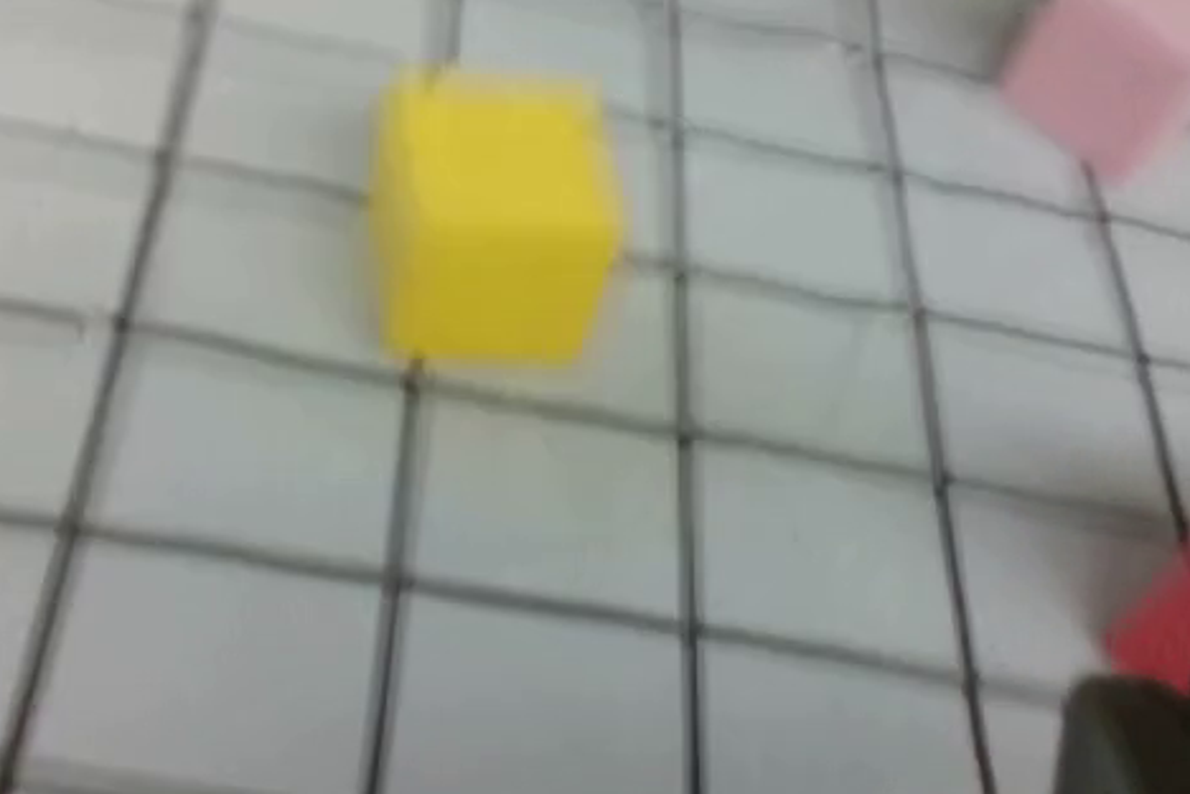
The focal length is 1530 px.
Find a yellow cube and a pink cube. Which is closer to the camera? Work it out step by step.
Yellow cube: at (494, 212), depth ≈ 23.7 cm
Pink cube: at (1137, 36), depth ≈ 32.7 cm
Comparison: 23.7 < 32.7
Closer to the camera: yellow cube
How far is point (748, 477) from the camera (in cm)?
26.7
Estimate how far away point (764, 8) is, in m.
0.353
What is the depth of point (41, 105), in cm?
27.6
